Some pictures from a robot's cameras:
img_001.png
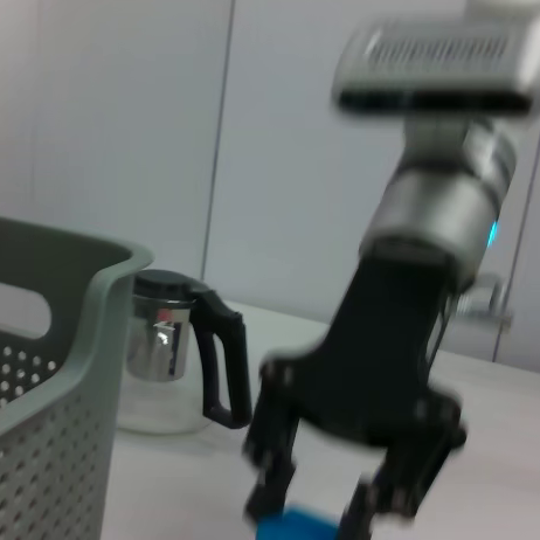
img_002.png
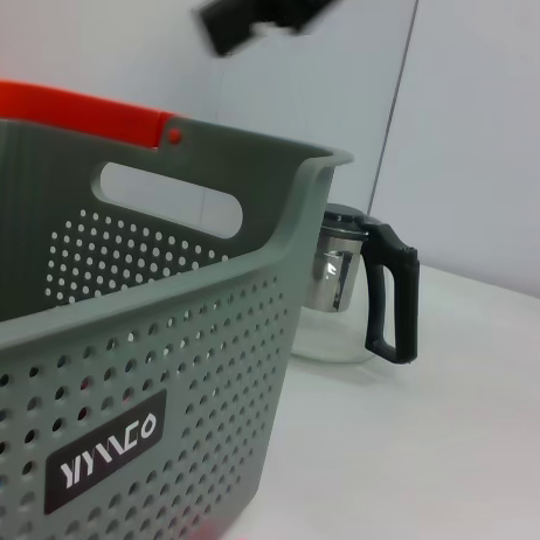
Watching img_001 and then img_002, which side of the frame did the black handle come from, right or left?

left

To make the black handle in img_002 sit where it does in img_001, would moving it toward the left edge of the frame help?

yes

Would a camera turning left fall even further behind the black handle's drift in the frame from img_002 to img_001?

no

